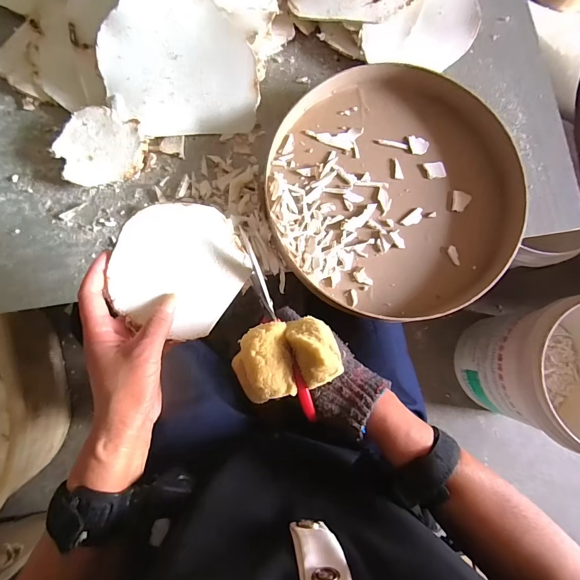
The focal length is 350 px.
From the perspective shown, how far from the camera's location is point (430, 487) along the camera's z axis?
0.280 m

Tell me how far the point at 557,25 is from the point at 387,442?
1.575m

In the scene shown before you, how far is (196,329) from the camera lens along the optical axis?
1.050 ft

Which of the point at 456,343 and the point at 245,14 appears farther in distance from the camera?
the point at 456,343

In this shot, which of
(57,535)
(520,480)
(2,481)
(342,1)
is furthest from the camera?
(520,480)

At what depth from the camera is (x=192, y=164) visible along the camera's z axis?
446 millimetres

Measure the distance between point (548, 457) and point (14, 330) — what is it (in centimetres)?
126.0

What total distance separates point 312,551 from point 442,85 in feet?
1.619

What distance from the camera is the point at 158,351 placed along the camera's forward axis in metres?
0.286

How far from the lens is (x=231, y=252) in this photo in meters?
0.336

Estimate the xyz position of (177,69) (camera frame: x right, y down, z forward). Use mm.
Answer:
(-130, -254, 407)

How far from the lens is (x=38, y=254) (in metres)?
0.429

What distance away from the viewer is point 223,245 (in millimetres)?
334

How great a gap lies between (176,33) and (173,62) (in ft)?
0.093

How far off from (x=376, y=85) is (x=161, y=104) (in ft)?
0.882

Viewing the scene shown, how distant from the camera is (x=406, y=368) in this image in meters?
0.451

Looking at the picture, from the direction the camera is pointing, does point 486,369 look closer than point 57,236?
No

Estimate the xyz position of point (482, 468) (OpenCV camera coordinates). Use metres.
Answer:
(0.154, 0.144, 0.284)

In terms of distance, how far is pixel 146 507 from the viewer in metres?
0.274

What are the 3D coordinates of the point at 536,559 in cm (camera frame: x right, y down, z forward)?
(17.3, 18.9, 24.7)

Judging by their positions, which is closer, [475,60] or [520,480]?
[475,60]

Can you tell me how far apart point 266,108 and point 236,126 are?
0.052 m

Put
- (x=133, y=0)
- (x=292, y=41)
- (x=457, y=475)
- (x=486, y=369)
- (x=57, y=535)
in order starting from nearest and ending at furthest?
(x=57, y=535)
(x=457, y=475)
(x=133, y=0)
(x=292, y=41)
(x=486, y=369)
